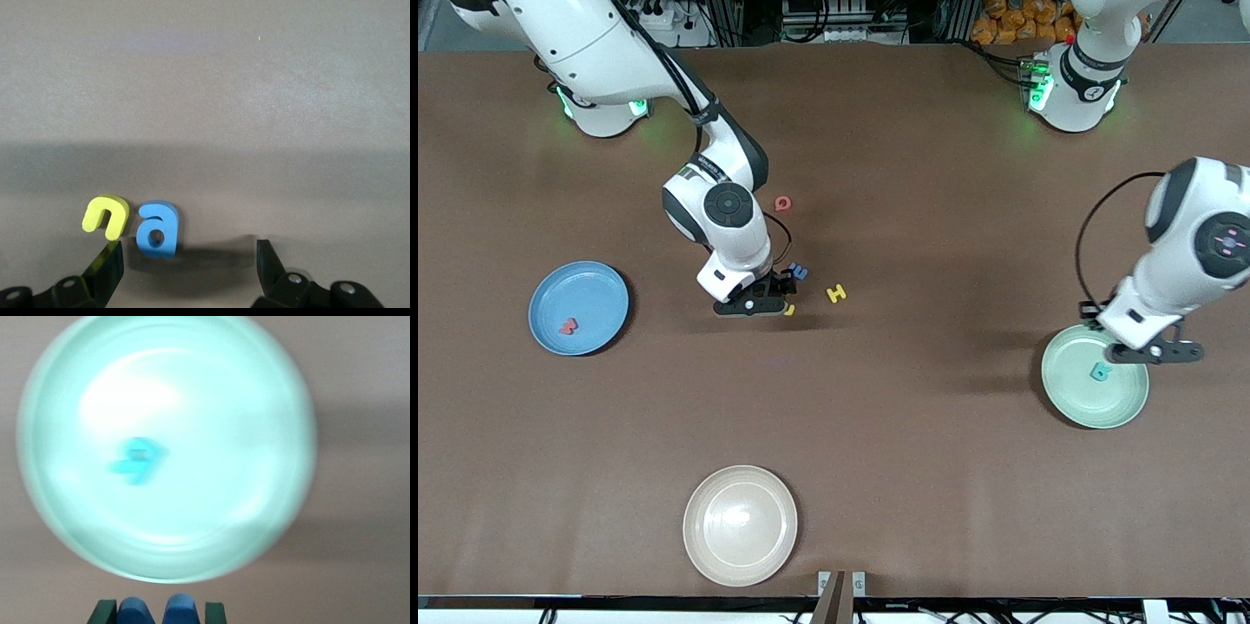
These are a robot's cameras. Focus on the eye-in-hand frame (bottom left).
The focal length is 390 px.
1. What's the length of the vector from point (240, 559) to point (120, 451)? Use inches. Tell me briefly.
4.7 inches
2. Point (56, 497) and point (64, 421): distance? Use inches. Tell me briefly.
2.3 inches
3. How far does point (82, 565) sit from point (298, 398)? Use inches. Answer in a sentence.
I get 8.4 inches.
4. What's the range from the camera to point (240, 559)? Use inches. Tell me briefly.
Maybe 11.0 inches.
